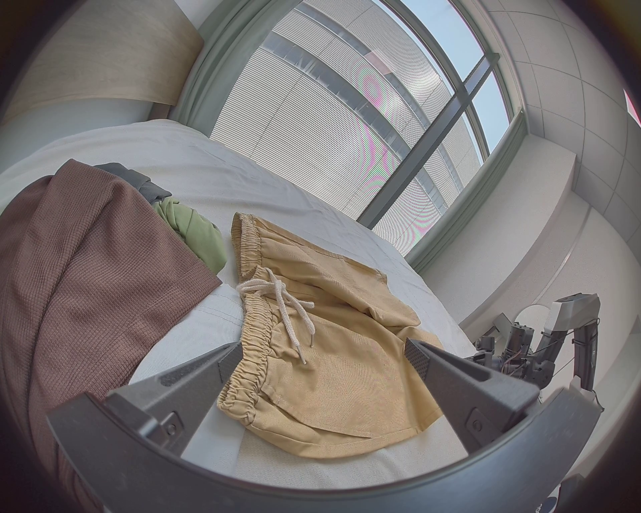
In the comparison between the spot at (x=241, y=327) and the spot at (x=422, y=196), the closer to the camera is the spot at (x=241, y=327).
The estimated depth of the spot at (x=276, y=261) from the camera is 0.239m.
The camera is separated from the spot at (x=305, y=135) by 0.992m.
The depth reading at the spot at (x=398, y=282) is 0.708m.
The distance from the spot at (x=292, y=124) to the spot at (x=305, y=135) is 0.111m.
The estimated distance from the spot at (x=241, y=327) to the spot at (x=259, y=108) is 1.193m.
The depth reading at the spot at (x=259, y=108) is 0.803m.
